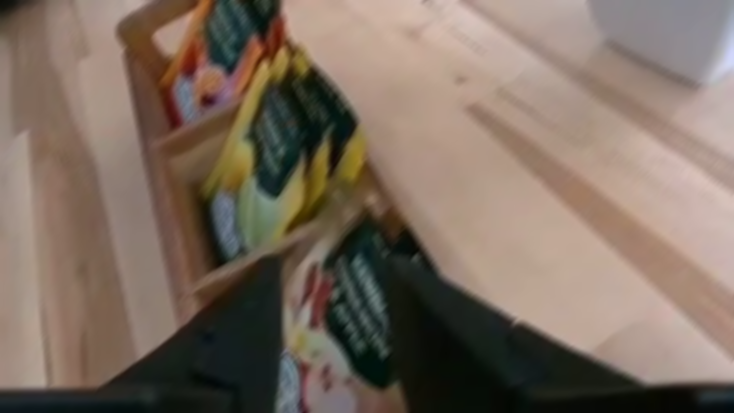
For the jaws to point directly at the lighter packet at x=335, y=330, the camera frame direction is down.
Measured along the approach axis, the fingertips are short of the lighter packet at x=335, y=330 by 3 cm.
